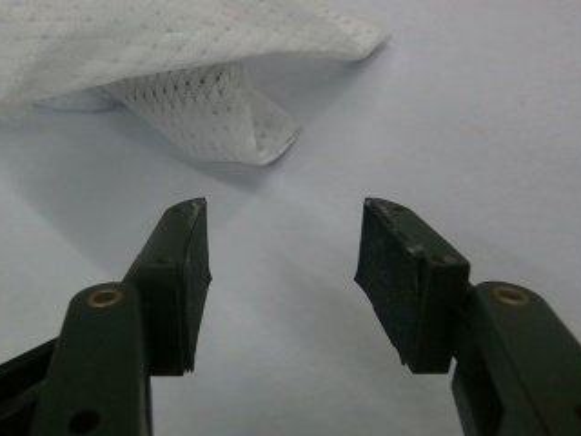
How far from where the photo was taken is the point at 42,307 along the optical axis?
0.503 ft

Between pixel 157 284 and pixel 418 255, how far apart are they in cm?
4.9

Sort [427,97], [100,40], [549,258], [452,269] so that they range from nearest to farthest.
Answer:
[452,269], [100,40], [549,258], [427,97]

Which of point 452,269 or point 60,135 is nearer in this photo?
point 452,269

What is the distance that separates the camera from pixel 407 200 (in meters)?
0.159

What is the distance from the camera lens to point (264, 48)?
14.1cm

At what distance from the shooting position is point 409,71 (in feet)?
0.633

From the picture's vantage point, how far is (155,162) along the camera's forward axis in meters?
0.184

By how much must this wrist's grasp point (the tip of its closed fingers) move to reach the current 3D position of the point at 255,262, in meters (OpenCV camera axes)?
(-0.015, 0.011, 0.041)

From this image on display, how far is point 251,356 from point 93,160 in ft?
0.413

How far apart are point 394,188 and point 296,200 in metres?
0.040

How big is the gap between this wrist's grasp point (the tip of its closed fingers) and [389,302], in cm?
3.4

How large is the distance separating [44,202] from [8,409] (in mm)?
148

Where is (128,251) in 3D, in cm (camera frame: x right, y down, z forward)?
(-6.8, 1.4, 16.1)

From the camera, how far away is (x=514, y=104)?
0.577 feet

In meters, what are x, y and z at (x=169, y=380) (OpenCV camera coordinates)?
(-0.042, 0.057, 0.135)

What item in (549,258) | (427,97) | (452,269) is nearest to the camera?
(452,269)

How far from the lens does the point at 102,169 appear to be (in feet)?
0.609

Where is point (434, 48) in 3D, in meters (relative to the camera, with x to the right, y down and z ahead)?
(0.071, -0.084, 0.199)

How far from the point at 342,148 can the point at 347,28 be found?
2.70 inches

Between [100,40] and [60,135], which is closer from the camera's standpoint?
[100,40]

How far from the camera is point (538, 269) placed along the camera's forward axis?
5.48 inches

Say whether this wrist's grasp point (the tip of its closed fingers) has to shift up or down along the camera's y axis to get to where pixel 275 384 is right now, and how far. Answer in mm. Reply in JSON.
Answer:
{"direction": "down", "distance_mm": 49}

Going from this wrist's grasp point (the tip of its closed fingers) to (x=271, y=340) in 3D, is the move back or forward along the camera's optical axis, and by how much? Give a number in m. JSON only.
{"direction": "forward", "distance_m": 0.025}

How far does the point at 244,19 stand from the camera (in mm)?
139

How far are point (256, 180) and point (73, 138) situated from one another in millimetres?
106
